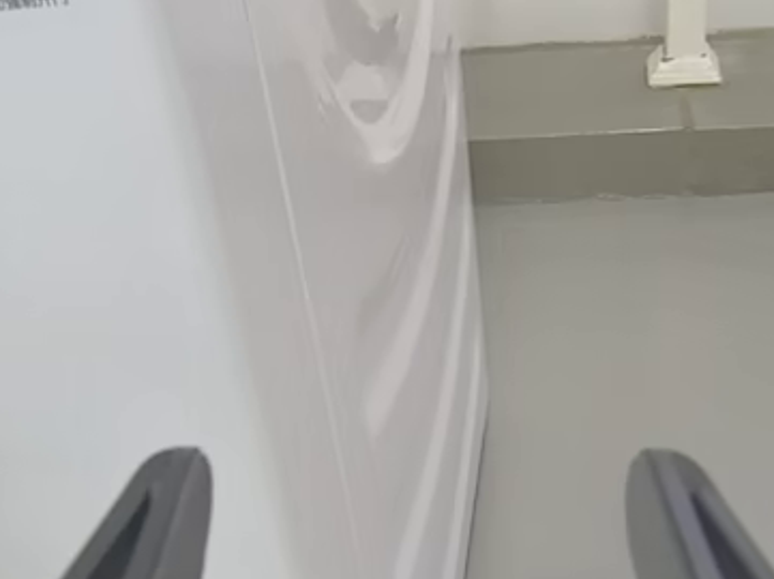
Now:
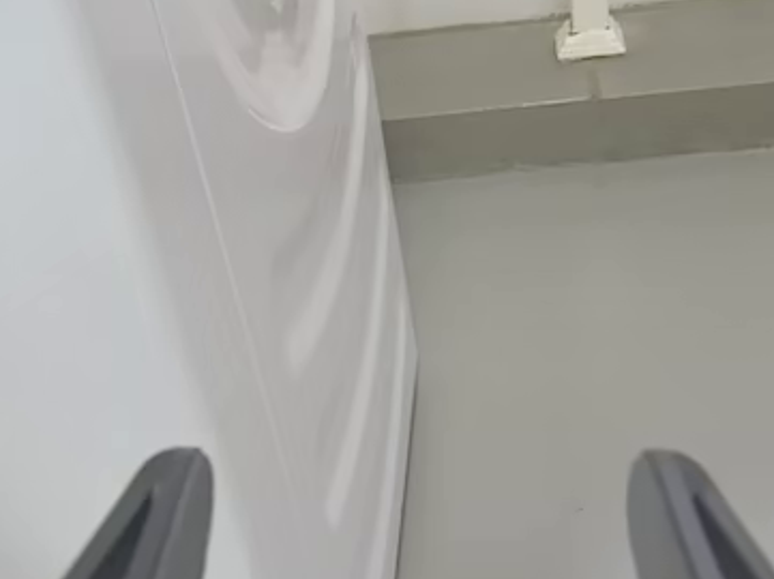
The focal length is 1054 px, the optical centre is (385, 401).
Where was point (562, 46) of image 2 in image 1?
[655, 71]
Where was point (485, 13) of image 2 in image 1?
[574, 33]
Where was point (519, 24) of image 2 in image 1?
[609, 45]
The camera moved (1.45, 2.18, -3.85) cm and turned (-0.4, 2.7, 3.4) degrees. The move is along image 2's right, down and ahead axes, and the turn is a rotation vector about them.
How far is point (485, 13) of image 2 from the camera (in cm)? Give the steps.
Same point in image 1: (574, 33)
Lens distortion: small
Without the rotation = (574, 33) rotated by (0.4, -2.7, -3.4) degrees = (501, 18)
Shift in x = 501 - 485 = 16 px
Pixels from centre = 501 - 385 = 116 px
Depth = (focal length · move right - pixels from centre · move ahead) / shift = (1054 · 1.45 - 116 · (-3.85)) / 16 = (1528.3 - (-446.6)) / 16 = 1974.9 / 16 = 123.4 cm
